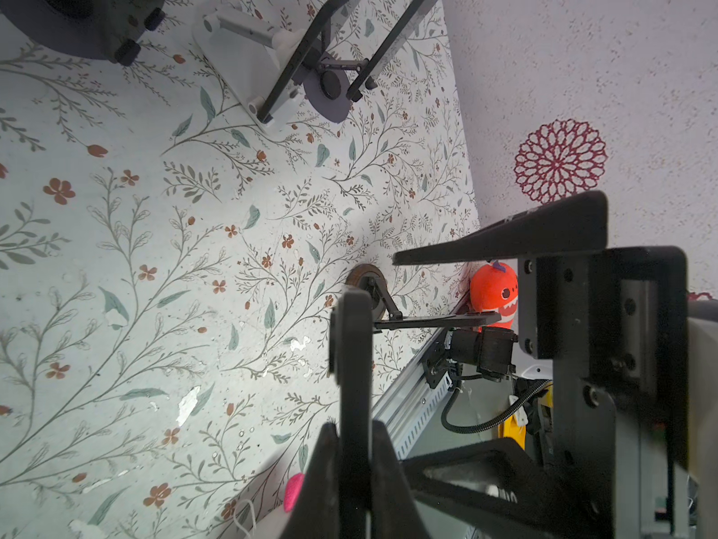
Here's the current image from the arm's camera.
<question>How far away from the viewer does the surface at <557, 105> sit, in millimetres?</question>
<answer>Estimated at 624 mm.</answer>
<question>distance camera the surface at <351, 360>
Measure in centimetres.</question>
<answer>Depth: 7.2 cm.</answer>
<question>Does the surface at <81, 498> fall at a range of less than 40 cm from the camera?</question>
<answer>yes</answer>
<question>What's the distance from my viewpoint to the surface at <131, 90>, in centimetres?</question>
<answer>It's 25.0 cm away.</answer>
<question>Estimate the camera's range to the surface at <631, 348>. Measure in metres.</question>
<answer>0.118 m.</answer>
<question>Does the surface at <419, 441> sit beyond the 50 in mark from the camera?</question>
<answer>no</answer>
